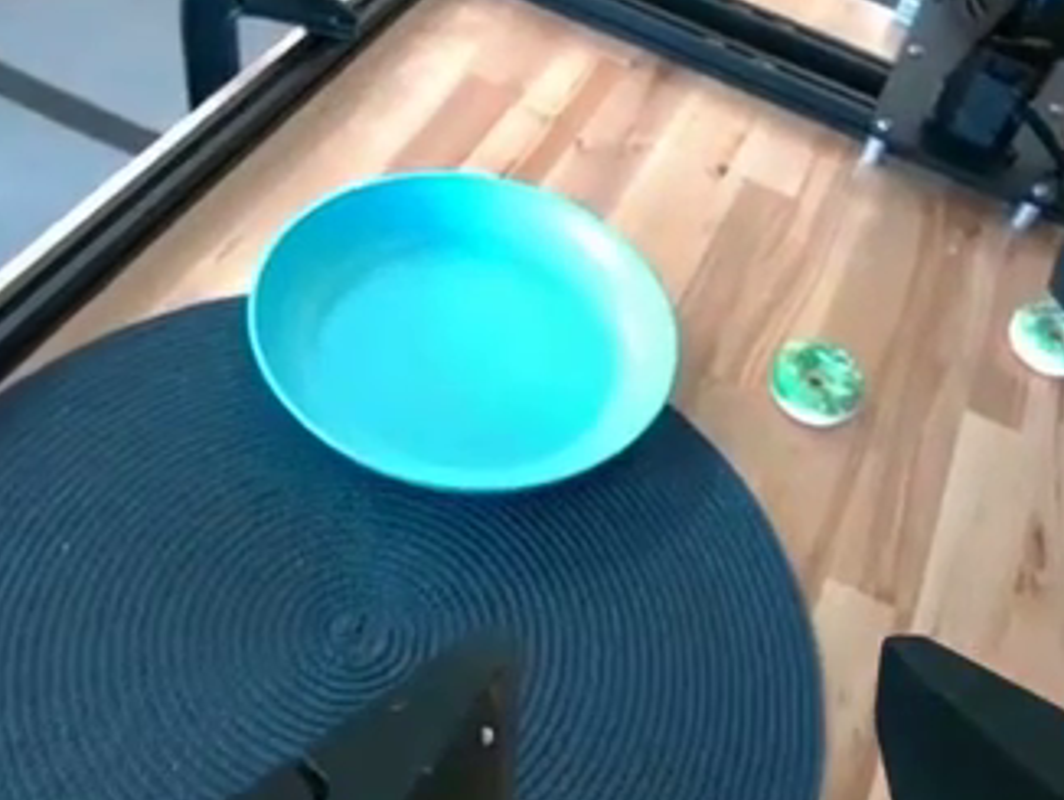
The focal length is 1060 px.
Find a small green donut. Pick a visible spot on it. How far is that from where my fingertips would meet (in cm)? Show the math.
Where the fingertips would meet: pixel (722, 690), depth ≈ 11.0 cm
Small green donut: pixel (817, 380), depth ≈ 56.0 cm
Ahead = object depth - fingertip depth = 56.0 - 11.0 = 45.0 cm
Right of the fingertips ≈ 9.2 cm
Down from the fingertips ≈ -8.5 cm
Straight-line distance = √(ahead² + right² + down²) = √(45.0² + 9.2² + (-8.5)²) = 46.7 cm
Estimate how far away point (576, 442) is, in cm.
50.2
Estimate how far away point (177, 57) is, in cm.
199.7
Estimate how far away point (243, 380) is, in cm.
48.9
